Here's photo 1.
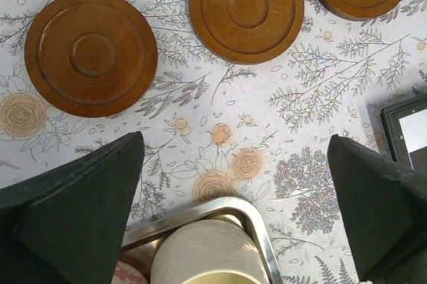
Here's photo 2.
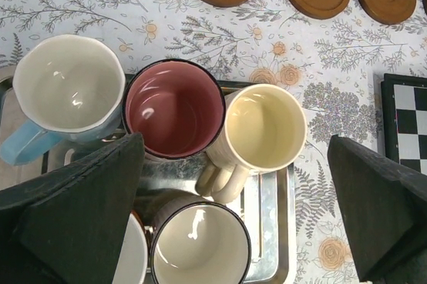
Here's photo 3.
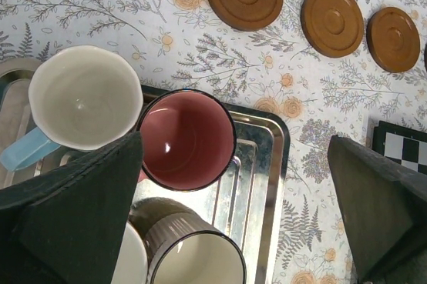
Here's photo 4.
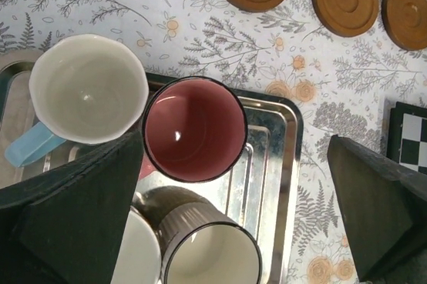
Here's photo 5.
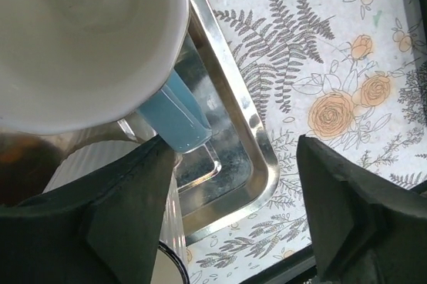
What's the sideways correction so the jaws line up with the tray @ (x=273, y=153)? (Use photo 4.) 4.3 centimeters right
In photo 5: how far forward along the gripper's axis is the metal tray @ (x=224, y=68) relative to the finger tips 8.1 centimeters
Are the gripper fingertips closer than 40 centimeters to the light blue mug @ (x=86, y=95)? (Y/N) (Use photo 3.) Y
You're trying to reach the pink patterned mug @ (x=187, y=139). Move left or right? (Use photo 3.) left
